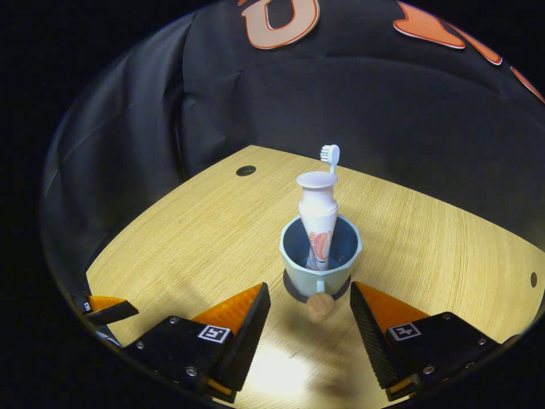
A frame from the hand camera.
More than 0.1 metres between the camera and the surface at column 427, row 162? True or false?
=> true
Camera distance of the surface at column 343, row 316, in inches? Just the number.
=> 6.9
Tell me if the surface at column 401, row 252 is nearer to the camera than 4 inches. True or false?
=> false
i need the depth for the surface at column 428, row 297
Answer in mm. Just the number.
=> 151
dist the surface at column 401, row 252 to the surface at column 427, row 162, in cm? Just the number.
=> 20.0
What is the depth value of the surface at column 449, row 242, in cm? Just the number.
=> 20.3
